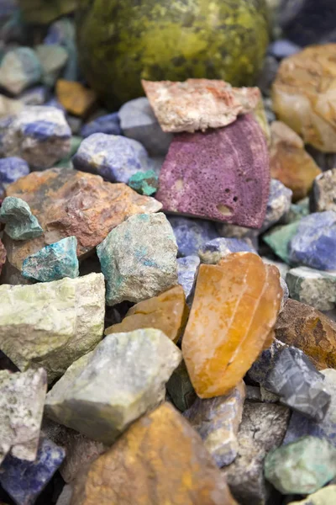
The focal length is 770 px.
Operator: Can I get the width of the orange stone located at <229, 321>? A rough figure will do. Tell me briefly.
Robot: Looks like 33 mm.
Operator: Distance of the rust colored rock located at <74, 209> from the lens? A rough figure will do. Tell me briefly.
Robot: Looks like 356 mm.
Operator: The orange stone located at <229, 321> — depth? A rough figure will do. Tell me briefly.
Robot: Approximately 307 mm.
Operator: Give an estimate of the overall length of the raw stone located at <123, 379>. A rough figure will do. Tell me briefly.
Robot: 53 mm, roughly.
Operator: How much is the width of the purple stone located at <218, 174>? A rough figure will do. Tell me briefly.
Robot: 55 mm
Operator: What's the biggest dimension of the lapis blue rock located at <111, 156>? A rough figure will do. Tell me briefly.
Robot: 36 mm, roughly.
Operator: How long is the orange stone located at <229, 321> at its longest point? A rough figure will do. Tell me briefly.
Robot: Approximately 61 mm.
